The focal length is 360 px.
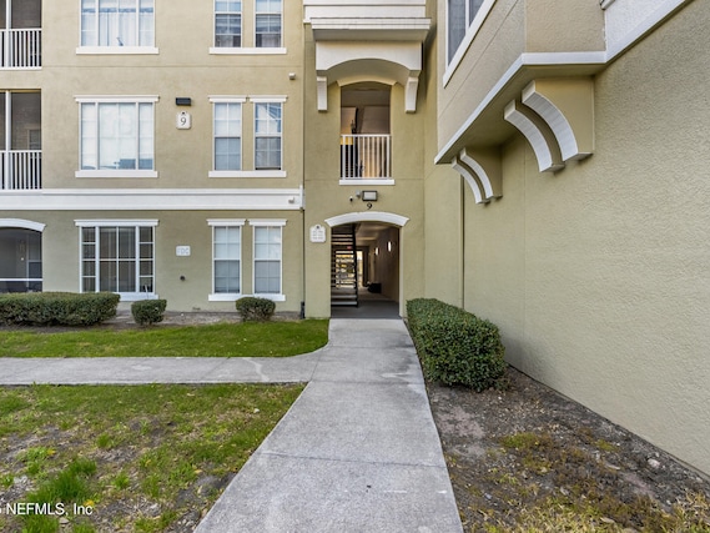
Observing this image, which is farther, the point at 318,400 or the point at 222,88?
the point at 222,88

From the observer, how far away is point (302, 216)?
9.75m

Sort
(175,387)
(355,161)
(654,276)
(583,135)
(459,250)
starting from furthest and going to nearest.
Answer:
(355,161) → (459,250) → (175,387) → (583,135) → (654,276)

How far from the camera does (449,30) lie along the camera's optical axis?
18.8 feet

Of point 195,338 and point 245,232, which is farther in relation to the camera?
point 245,232

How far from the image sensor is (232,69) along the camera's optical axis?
31.6ft

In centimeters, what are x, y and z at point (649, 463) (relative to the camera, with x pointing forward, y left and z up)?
(265, -218, -146)

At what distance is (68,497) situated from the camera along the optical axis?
234 centimetres

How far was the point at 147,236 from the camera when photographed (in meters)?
9.82

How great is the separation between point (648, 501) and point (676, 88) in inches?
114

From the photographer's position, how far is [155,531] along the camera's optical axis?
2.06 meters

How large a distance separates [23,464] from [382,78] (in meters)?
9.54

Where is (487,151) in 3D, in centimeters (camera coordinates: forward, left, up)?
(533, -197, 171)

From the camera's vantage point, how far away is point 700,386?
249 centimetres

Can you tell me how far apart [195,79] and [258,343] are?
24.9 feet

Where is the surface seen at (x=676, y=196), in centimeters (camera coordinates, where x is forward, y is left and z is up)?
(265, -239, 52)

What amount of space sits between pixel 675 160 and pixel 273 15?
10326 mm

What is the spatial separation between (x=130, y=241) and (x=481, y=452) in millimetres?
10225

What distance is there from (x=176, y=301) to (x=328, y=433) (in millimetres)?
8040

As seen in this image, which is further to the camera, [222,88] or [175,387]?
[222,88]

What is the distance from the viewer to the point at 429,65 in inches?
338

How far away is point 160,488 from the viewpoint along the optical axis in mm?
2449

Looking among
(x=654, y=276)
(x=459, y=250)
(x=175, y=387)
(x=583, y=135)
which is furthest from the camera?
(x=459, y=250)
